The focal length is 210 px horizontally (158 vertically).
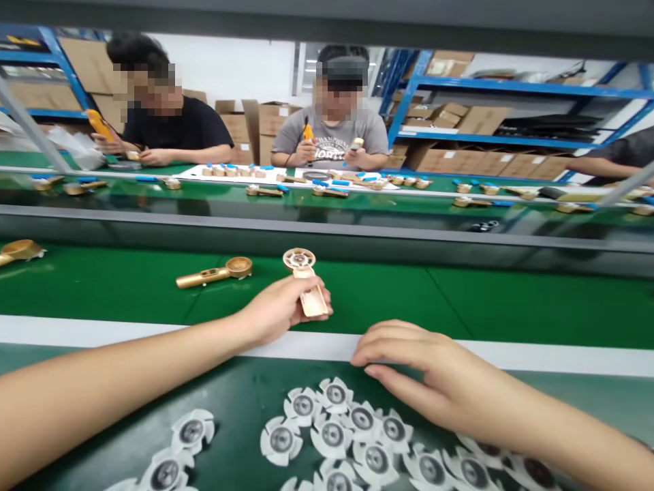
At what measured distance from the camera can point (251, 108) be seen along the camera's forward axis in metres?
1.680

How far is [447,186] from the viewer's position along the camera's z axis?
3.109 feet

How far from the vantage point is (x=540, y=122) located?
214.9 cm

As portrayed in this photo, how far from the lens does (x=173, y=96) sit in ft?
2.563

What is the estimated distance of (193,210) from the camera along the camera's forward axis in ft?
3.859

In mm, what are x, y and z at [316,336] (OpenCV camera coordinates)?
(-15, 154, 274)

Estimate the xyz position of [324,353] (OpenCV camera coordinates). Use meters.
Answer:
(-0.005, 0.176, 0.267)

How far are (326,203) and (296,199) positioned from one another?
158 millimetres

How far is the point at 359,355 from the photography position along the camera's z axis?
0.698 ft

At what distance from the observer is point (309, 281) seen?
0.257 metres

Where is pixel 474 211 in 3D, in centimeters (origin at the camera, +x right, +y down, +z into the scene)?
(51.7, -16.0, 85.4)

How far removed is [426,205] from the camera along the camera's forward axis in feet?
2.838

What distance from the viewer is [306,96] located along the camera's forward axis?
203.1 centimetres
